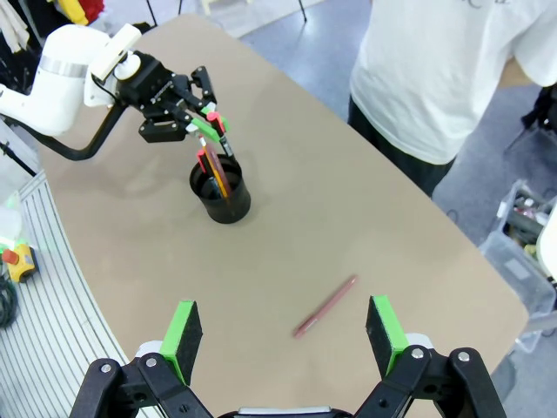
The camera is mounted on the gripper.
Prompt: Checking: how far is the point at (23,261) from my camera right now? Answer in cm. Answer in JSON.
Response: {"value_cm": 63.6}

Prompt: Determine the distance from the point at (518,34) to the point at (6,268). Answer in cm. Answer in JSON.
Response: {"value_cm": 129.4}

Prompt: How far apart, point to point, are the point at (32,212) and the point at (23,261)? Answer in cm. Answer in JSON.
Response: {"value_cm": 18.1}

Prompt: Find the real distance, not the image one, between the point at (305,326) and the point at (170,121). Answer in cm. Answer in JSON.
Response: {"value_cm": 36.0}

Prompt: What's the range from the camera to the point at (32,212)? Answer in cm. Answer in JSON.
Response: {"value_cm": 74.4}

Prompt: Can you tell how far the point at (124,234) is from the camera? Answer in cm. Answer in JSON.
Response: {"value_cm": 55.4}

